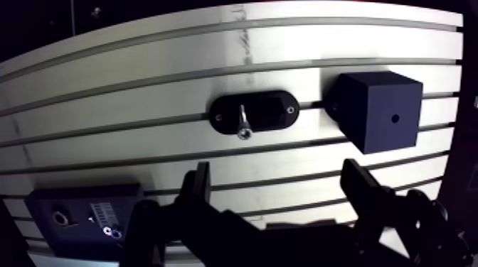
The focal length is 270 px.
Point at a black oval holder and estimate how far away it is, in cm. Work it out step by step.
Pixel: (254, 113)
Edge pixels: (208, 119), (300, 109)
Size in pixels = sqrt((300 - 208)**2 + (119 - 109)**2) = 93 px
True size ~ 10.5 cm
Distance = focal length * true size / size in pixels = 270 * 10.5 / 93 = 30.5 cm
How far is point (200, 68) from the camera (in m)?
0.30
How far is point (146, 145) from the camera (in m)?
0.33
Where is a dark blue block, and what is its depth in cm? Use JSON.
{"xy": [377, 110], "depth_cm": 24.5}
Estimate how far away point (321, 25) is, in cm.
27.9
